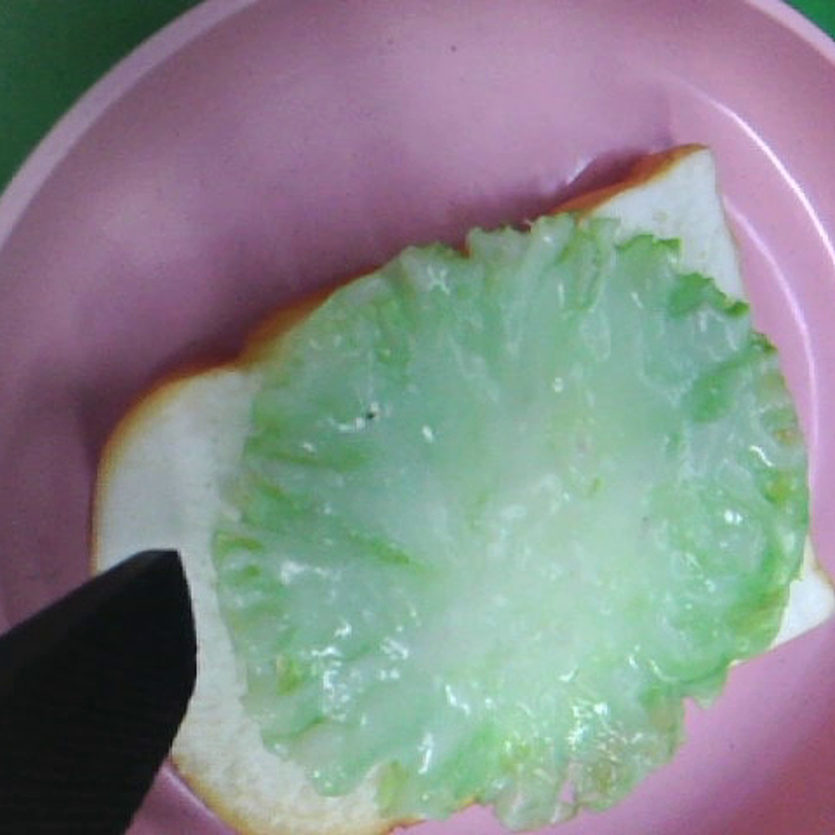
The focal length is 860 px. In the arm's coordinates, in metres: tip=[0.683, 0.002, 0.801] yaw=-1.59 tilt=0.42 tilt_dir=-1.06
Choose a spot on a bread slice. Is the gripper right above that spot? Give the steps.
Bread slice: at (171, 453)
Where the gripper would land: (462, 526)
Gap right in the picture ≈ -0.047 m
Gap up in the picture ≈ 0.015 m
Picture right, in the arm's axes = (cos(yaw), sin(yaw)) = (cos(-1.59), sin(-1.59)) = (-0.019, -1.000)
Picture up, in the arm's axes = (-sin(yaw), cos(yaw)) = (1.000, -0.019)
Move = gap right × picture right + gap up × picture up = -0.047 × (-0.019, -1.000) + 0.015 × (1.000, -0.019) = (0.016, 0.047) m
New position = tip + move = (0.683, 0.002) + (0.016, 0.047) = (0.699, 0.049) m
Distance to move = √(0.016² + 0.047²) = 0.050 m
Lined up (within 0.02 m)? 0.050 ≥ 0.02, so no
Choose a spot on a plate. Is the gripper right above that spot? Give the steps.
Plate: at (272, 146)
Where the gripper would land: (462, 526)
Gap right in the picture ≈ -0.029 m
Gap up in the picture ≈ 0.065 m
Picture right, in the arm's axes = (cos(yaw), sin(yaw)) = (cos(-1.59), sin(-1.59)) = (-0.019, -1.000)
Picture up, in the arm's axes = (-sin(yaw), cos(yaw)) = (1.000, -0.019)
Move = gap right × picture right + gap up × picture up = -0.029 × (-0.019, -1.000) + 0.065 × (1.000, -0.019) = (0.066, 0.028) m
New position = tip + move = (0.683, 0.002) + (0.066, 0.028) = (0.749, 0.030) m
Distance to move = √(0.066² + 0.028²) = 0.072 m
Lined up (within 0.02 m)? 0.072 ≥ 0.02, so no
